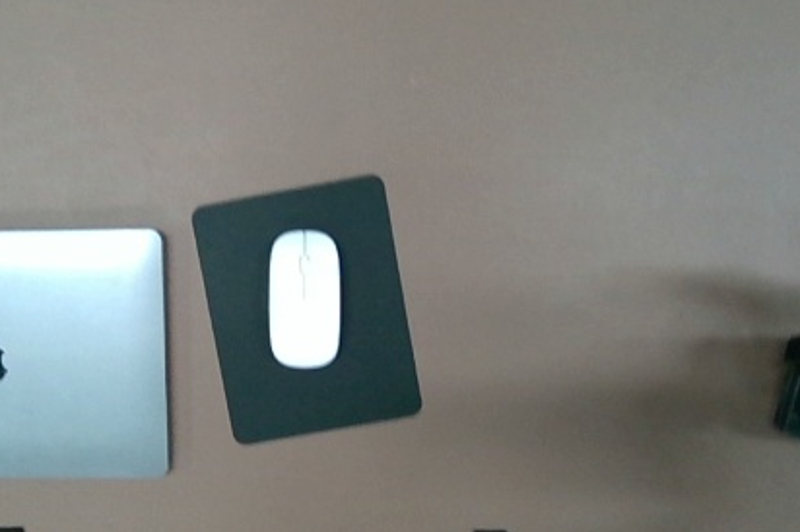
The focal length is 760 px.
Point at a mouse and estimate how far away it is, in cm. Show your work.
Pixel: (303, 265)
Endpoints: (304, 230), (304, 367)
Span in the image = 367 - 230 = 137 px
Physical span ~ 11.3 cm
Depth = focal length * physical span / span in the image = 760 * 11.3 / 137 = 62.7 cm
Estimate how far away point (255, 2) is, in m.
0.614
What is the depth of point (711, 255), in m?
0.625
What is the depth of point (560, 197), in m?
0.623
